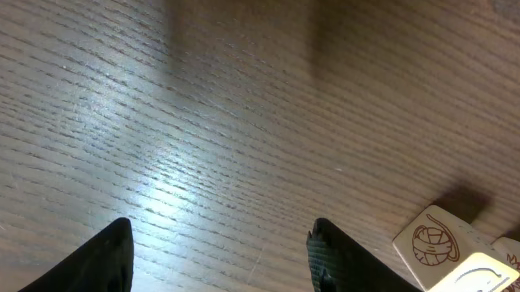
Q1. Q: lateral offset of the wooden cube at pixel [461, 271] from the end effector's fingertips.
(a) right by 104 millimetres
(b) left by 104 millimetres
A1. (a)

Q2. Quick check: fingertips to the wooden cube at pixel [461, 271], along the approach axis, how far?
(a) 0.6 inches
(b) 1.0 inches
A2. (b)

